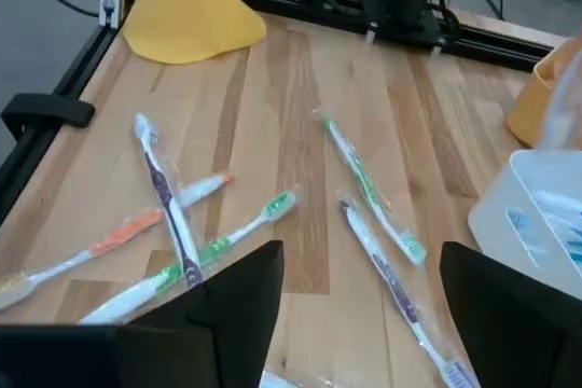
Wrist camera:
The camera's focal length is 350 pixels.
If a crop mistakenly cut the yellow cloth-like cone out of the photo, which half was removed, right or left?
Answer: Left.
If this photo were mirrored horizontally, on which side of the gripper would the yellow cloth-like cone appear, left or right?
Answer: Right.
